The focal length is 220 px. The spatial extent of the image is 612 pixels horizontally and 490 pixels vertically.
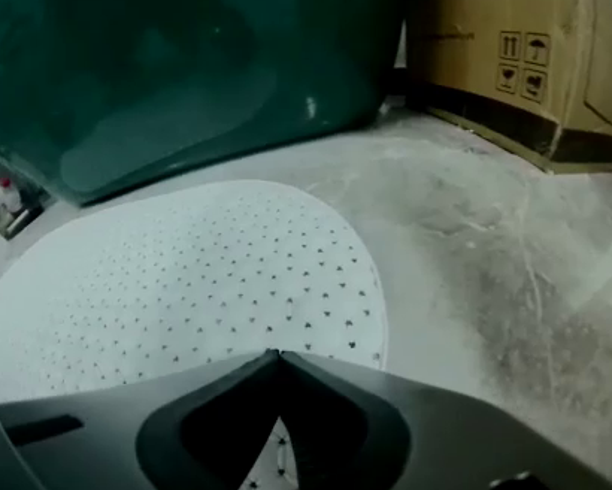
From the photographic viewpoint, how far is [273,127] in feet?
1.23

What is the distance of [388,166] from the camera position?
299mm

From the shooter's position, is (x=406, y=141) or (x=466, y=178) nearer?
(x=466, y=178)

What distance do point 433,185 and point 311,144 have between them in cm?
23.9

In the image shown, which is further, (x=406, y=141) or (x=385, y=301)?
(x=406, y=141)

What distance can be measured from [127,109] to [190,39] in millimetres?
155

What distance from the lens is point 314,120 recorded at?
38.5 centimetres

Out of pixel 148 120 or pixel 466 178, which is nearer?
pixel 466 178

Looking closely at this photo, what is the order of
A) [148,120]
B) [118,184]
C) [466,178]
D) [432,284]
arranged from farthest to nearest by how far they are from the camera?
[118,184], [148,120], [466,178], [432,284]

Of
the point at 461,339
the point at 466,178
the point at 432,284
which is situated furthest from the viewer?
the point at 466,178

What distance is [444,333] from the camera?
0.420ft

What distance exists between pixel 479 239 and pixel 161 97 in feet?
1.50

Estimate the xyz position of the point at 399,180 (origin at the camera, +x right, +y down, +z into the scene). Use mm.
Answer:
(116, -80, 269)

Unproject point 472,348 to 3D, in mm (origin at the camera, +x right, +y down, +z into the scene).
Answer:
(102, 62, 117)

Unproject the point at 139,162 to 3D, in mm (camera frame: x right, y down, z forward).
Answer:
(-310, -158, 345)

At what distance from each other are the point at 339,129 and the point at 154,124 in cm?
34.4

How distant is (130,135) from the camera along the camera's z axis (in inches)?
12.03

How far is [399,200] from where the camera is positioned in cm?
23.6

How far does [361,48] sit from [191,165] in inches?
14.54

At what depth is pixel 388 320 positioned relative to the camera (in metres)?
0.14

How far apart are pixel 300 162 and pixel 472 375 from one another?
0.33 metres

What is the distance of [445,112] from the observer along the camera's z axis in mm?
454

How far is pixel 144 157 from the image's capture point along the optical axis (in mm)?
342
